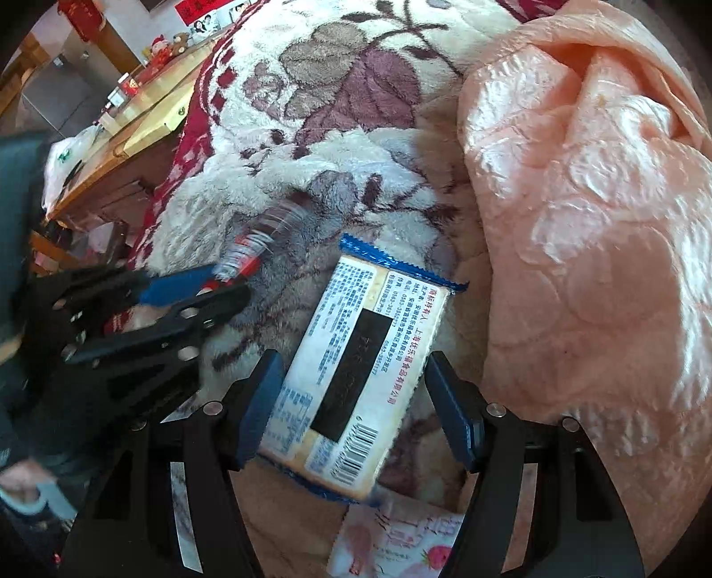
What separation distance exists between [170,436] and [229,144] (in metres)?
0.275

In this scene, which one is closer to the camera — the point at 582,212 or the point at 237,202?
the point at 582,212

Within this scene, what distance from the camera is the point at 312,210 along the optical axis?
0.165 metres

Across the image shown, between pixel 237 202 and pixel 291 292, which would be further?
pixel 237 202

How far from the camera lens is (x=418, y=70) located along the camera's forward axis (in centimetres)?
15.9

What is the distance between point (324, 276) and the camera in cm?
15.1

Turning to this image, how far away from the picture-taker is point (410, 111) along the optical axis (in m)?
0.187

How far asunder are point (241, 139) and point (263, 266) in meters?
0.168

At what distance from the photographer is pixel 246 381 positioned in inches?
3.58

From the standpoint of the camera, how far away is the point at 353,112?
0.653ft

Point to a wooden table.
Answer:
(134,116)

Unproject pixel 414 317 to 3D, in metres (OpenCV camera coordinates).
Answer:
(0.027, 0.011, 0.116)

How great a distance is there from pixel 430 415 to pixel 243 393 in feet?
0.280

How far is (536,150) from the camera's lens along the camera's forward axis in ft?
0.348

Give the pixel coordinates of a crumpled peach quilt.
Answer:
(592,222)

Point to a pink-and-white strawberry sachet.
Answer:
(396, 543)

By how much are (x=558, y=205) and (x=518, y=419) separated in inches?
3.11

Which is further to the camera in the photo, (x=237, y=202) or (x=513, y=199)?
(x=237, y=202)

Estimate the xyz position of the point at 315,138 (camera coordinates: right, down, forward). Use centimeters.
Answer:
(-3.2, -13.1, 20.7)

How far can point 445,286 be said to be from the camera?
0.392ft
